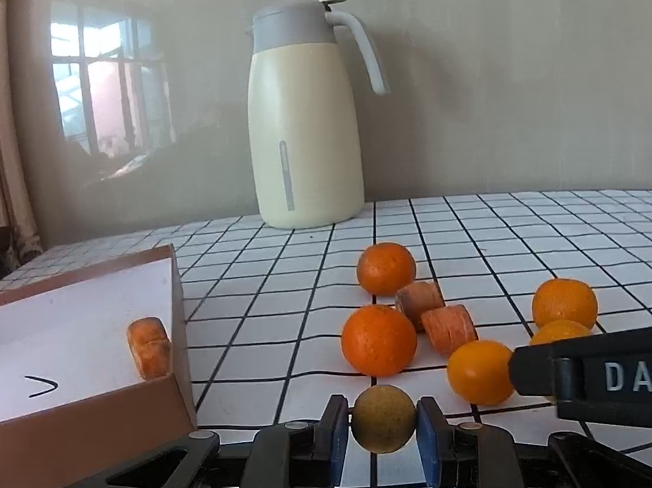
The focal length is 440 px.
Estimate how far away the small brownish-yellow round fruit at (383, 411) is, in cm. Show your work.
True span ≈ 2.3 cm
Edge pixels: (380, 453), (386, 385)
Span in the image = √((386 - 380)² + (453 - 385)²) = 68 px
Depth = focal length · true span / span in the image = 440 · 2.3 / 68 = 14.9 cm
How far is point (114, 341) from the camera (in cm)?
27.6
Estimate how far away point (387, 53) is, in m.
0.530
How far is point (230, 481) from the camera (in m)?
0.090
